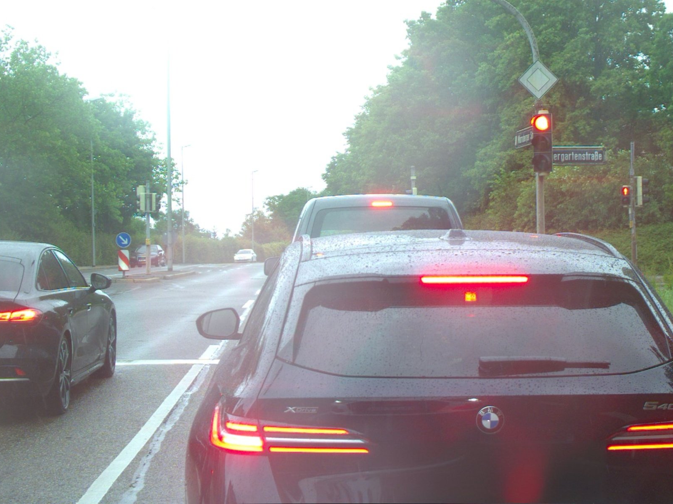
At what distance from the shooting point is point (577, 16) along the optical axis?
59053 mm

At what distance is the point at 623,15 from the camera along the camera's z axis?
62764mm

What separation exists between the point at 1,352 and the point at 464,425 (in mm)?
7489

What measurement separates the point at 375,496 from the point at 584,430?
0.63m

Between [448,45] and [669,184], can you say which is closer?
[669,184]

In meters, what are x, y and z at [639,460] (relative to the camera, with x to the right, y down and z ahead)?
(0.87, 0.60, 4.15)

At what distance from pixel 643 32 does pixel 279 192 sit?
162 feet

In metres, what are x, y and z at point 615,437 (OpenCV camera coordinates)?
(0.81, 0.53, 4.17)

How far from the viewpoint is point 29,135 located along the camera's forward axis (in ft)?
262

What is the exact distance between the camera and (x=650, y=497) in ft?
13.7

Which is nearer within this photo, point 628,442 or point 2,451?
point 628,442

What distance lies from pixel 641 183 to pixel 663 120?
336 inches

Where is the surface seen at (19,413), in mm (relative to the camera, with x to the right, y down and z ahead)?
(-2485, 1258, 11339)

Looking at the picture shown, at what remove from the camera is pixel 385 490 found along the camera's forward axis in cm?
417

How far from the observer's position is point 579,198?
51.6m

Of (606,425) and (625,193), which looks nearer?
(606,425)

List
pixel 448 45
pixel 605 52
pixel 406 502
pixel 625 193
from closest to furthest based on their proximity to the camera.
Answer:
1. pixel 406 502
2. pixel 625 193
3. pixel 605 52
4. pixel 448 45

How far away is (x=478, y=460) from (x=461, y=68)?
206 feet

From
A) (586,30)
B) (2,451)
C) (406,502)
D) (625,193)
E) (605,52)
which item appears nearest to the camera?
(406,502)

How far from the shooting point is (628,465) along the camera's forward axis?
4.15 meters

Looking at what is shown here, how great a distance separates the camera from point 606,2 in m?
60.8

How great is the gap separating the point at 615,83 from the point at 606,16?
7.65 metres

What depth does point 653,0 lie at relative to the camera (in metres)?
59.0
